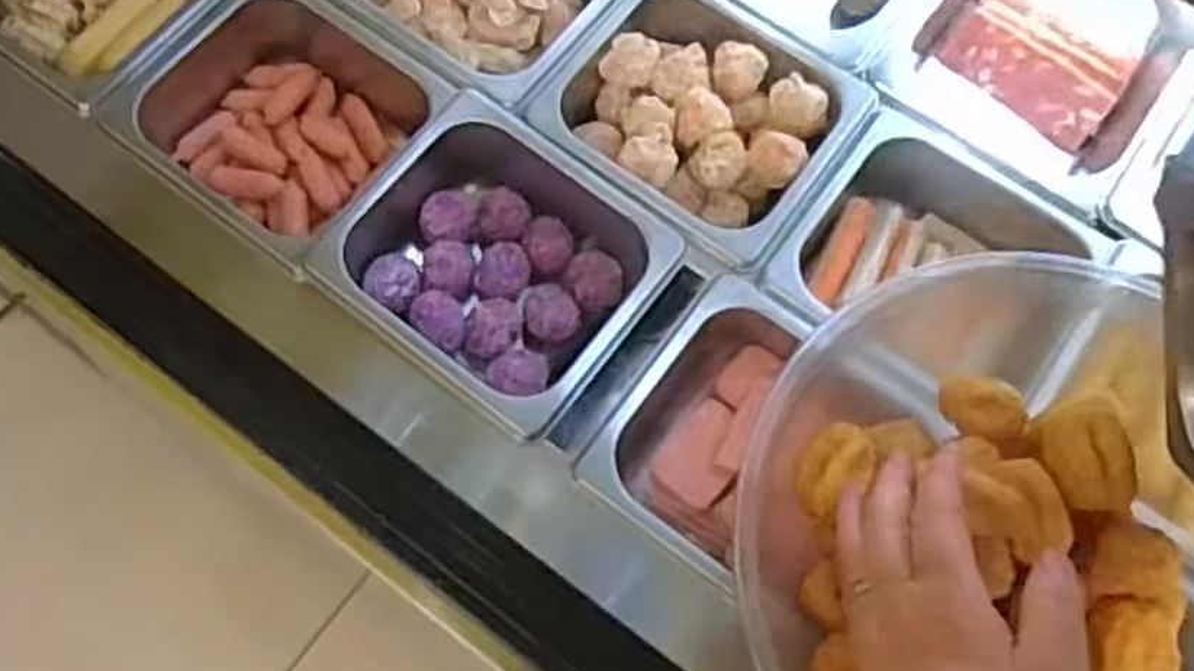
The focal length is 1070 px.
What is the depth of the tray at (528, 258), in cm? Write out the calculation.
Endpoints: (393, 178), (614, 353)
Real span ≈ 17.3 cm
Apparent span = √((614 - 393)² + (353 - 178)²) = 282 px
Depth = focal length · real span / apparent span = 1070 · 17.3 / 282 = 65.6 cm
